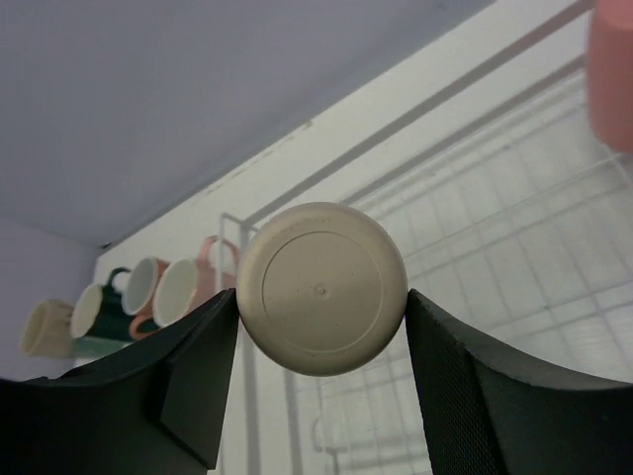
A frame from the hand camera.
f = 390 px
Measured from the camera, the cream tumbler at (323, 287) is 4.9 inches away.
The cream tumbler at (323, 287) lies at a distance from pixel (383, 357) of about 11.1 inches.
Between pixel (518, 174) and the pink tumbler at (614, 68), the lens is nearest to the pink tumbler at (614, 68).
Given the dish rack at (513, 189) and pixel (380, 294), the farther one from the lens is the dish rack at (513, 189).
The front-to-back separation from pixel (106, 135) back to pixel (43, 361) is 6.6 inches.
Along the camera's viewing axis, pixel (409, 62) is 19.4 inches out.
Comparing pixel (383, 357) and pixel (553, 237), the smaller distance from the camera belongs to pixel (553, 237).
